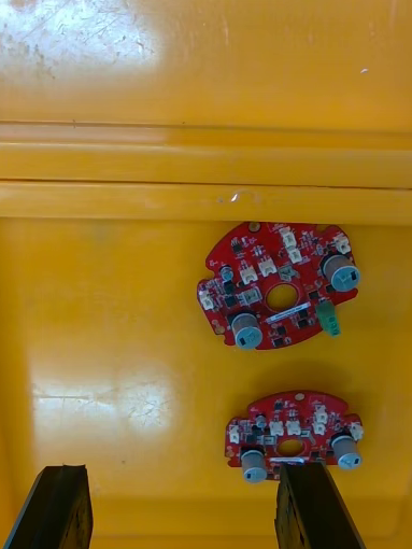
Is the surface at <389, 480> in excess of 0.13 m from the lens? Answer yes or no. Yes.
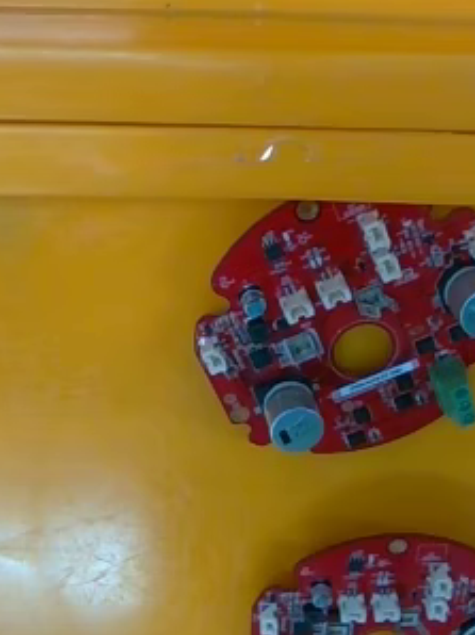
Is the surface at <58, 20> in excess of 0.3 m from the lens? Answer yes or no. No.
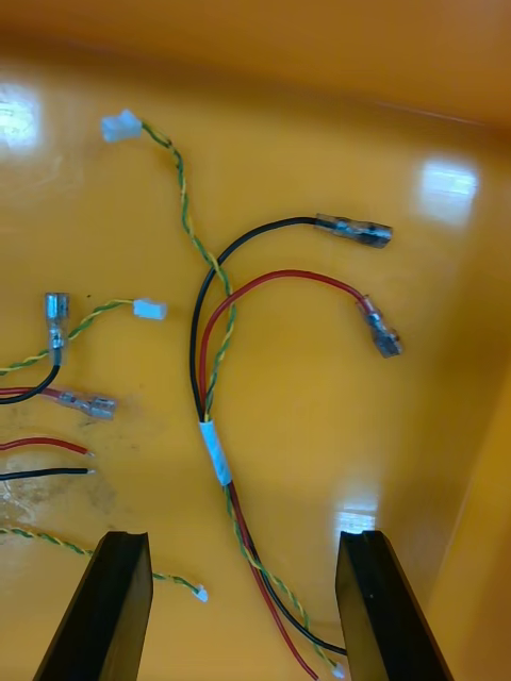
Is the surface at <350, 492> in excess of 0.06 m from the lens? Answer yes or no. Yes.
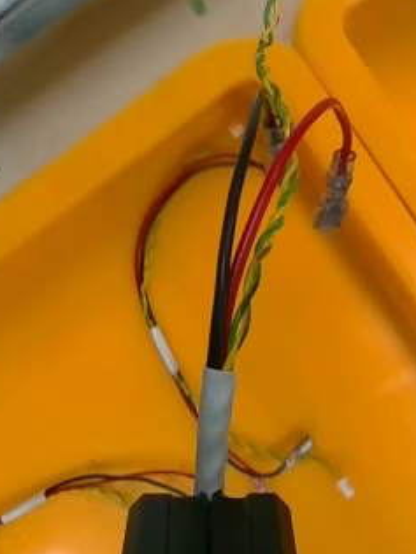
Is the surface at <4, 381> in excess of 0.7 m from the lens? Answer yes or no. No.
